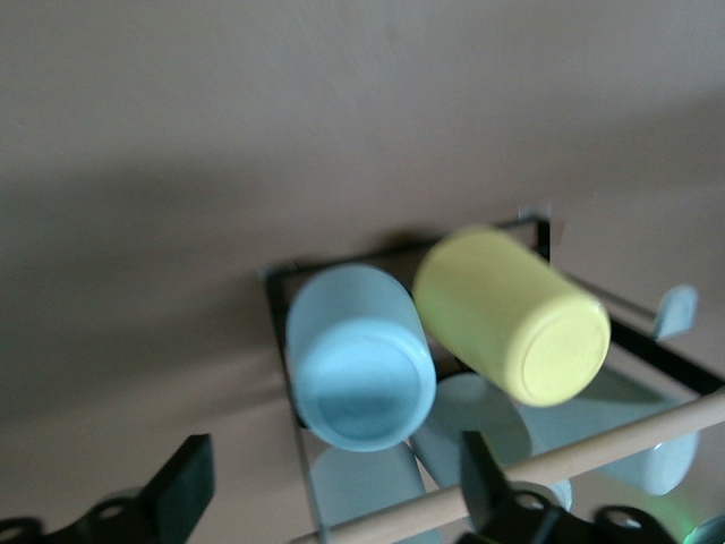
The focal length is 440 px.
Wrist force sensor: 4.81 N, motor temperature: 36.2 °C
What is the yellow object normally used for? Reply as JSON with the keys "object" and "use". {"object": "cup", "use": "holding drinks"}
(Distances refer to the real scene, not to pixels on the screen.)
Measure how far the point at column 551, row 228 and the point at column 263, row 262 are from each other. roughly 0.243 m
Calculate the distance from the light blue cup at column 360, row 365 to the yellow cup at column 515, row 319. Straight line: 0.072 m.
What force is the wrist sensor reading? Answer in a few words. 4.81 N
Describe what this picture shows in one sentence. A light blue cup and a yellow cup lie on their sides in a black-framed rack against a plain pale surface, with more pale cups nearby and black gripper parts at the bottom edge.
